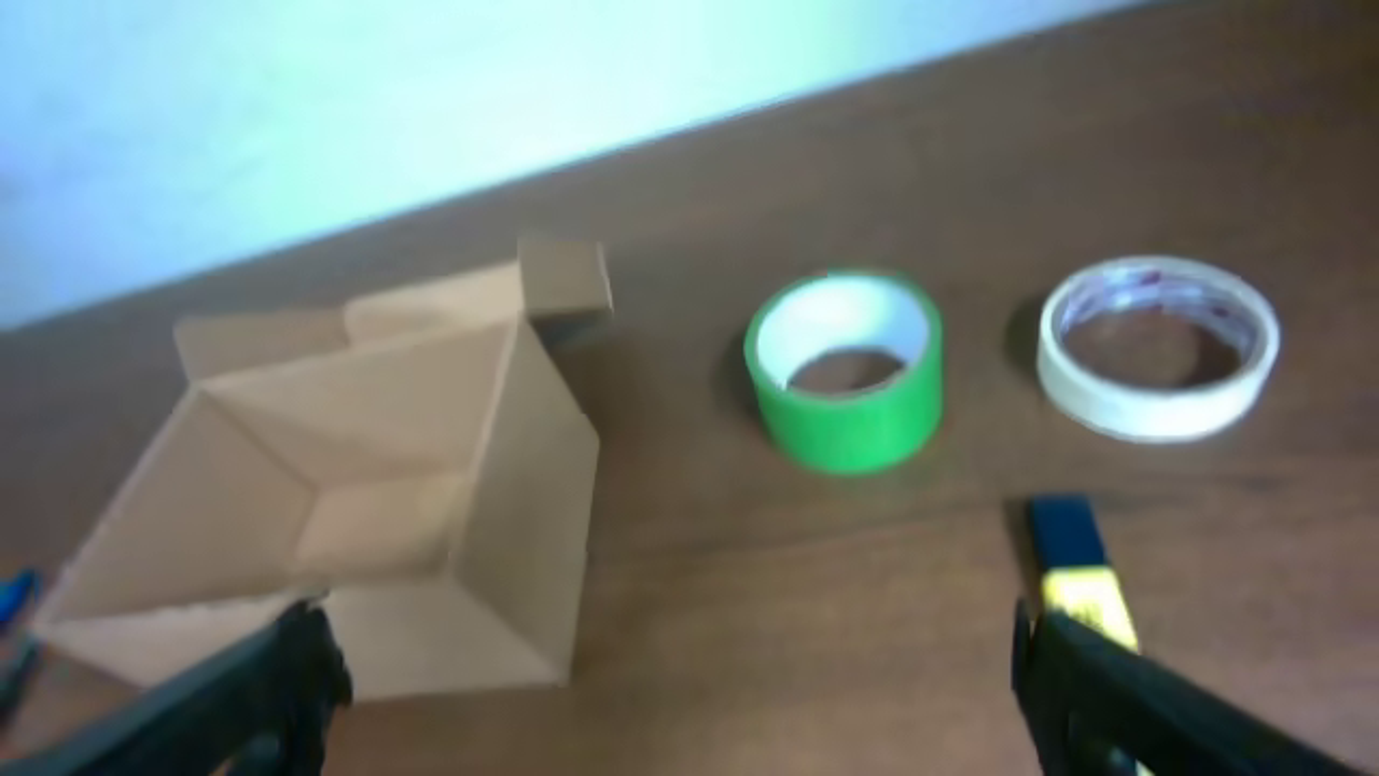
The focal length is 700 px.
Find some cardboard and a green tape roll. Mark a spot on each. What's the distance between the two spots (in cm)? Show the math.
Cardboard: at (360, 475), depth ≈ 41.8 cm
Green tape roll: at (854, 432), depth ≈ 31.1 cm
Gap in the image plane ≈ 27.1 cm
Depth gap = 41.8 − 31.1 = 10.7 cm
Distance = √(gap in the image plane² + depth gap²) = √(27.1² + 10.7²) = 29.1 cm
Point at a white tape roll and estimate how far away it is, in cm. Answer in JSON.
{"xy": [1179, 287], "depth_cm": 33.5}
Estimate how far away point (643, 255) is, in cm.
49.7
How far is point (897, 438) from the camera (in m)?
0.319
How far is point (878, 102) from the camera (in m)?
0.545
